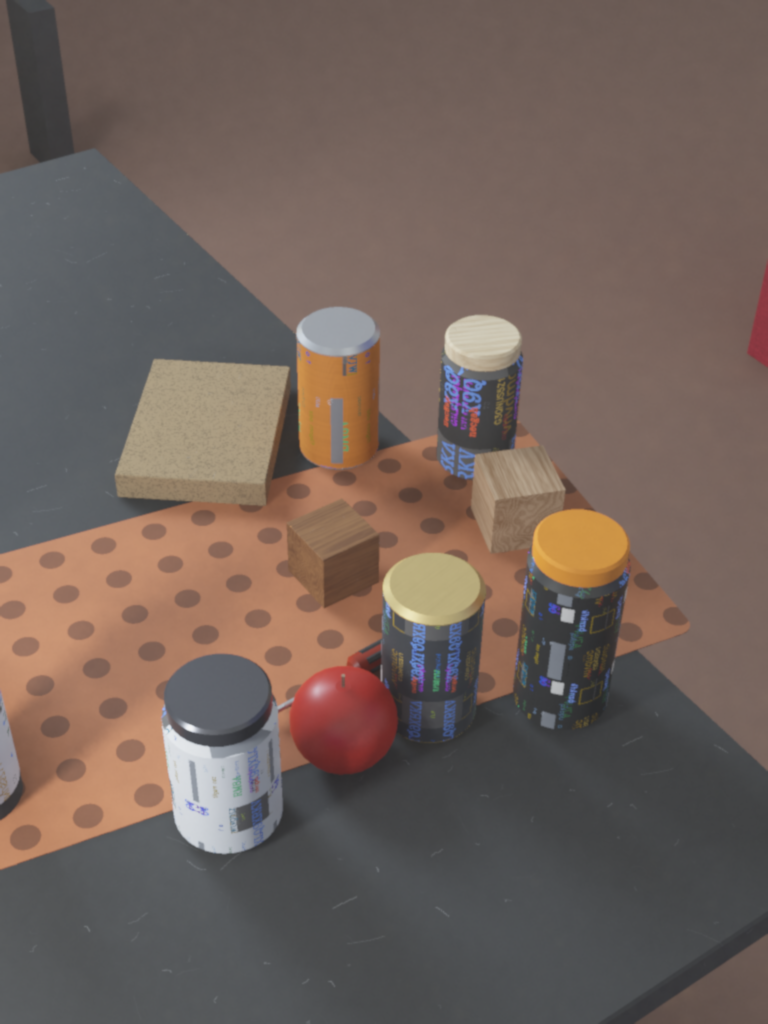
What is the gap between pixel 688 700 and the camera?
101.1 cm

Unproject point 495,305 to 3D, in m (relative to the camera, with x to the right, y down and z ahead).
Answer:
(0.219, -0.405, 2.822)

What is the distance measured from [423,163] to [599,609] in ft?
8.196

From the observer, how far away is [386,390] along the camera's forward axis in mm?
2607

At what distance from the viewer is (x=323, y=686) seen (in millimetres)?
929

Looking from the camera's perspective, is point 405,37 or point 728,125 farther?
point 405,37

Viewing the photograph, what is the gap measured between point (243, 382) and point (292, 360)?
0.269 ft

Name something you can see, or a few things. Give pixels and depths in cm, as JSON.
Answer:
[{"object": "can", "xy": [338, 387], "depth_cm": 113.3}, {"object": "jar", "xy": [478, 391], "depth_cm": 111.9}]

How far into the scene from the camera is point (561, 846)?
3.008 ft

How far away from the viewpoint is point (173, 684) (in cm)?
85.5

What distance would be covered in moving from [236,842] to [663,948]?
26.7 centimetres

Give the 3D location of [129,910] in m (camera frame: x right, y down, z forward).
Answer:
(-0.155, 0.243, 0.877)

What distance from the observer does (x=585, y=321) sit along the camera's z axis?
278.5 cm

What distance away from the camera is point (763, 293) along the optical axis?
261.2 centimetres

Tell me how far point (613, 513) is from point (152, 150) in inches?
60.30

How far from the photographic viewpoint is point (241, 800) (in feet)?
2.854

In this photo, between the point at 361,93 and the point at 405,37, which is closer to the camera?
the point at 361,93
